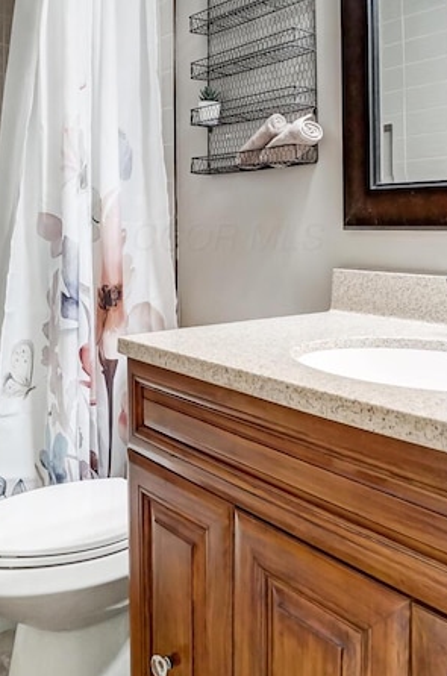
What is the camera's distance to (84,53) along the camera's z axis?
5.85ft

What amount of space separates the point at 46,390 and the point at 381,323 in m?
1.02

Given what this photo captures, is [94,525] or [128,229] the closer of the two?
[94,525]

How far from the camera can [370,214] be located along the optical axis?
4.64 ft

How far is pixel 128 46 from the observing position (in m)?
1.92

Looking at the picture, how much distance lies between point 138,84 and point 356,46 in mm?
813

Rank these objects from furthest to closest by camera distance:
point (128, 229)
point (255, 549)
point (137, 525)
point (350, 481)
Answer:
point (128, 229) > point (137, 525) > point (255, 549) > point (350, 481)

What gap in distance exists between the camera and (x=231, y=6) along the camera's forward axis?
171 centimetres

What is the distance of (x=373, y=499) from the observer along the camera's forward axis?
77 centimetres

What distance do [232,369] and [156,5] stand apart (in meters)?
1.55

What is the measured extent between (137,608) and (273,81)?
1.23 meters

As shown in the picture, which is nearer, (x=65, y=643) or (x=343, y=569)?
(x=343, y=569)

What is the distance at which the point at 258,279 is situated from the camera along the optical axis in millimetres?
1776

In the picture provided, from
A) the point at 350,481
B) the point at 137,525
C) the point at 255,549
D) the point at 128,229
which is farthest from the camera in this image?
the point at 128,229

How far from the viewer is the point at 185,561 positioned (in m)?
1.10

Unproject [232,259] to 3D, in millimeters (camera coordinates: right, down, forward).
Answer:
(27, -232, 1858)

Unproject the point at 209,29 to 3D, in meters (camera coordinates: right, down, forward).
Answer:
(-0.04, -0.91, 1.80)

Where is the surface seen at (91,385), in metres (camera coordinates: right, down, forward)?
(-0.38, 0.12, 1.93)

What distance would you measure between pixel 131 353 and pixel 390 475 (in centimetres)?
56

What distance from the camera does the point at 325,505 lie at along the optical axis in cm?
83

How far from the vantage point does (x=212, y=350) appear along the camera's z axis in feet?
3.42

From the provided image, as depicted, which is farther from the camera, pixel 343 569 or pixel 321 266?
pixel 321 266

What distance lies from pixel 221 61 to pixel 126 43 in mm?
352
